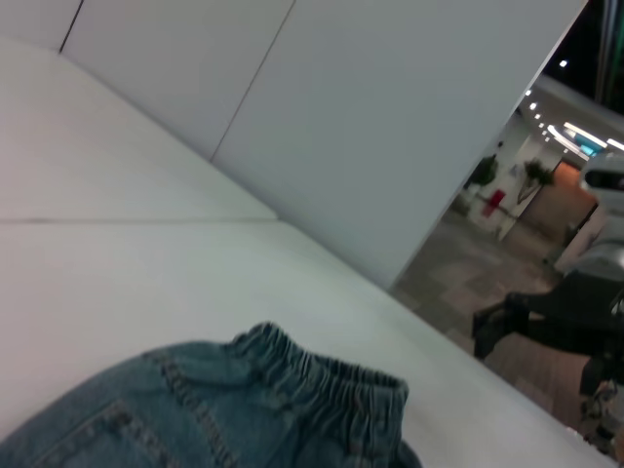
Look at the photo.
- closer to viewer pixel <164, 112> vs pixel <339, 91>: pixel <339, 91>
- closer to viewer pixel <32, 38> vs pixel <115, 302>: pixel <115, 302>
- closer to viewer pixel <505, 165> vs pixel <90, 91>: pixel <90, 91>
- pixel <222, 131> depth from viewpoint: 1.007 m
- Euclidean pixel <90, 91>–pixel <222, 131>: 0.238 m
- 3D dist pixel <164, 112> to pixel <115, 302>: 0.656 m
